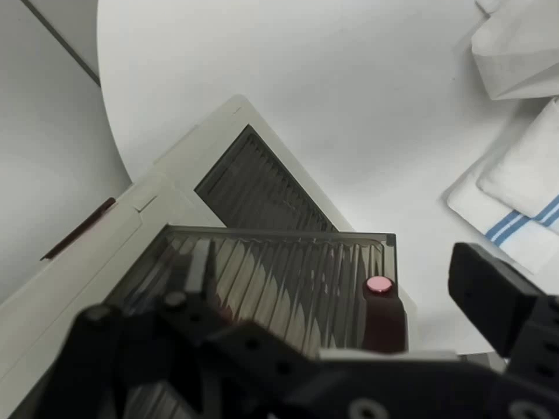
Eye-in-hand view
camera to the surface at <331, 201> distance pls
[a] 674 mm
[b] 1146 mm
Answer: a
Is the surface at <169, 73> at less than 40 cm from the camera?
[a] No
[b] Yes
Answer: a
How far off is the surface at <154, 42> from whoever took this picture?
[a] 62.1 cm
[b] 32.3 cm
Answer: a
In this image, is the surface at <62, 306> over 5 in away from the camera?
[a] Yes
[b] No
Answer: a
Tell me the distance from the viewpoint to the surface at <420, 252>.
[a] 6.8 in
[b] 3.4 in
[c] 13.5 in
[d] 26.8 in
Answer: d
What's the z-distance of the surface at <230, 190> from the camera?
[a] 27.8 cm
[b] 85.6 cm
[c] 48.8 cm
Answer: c
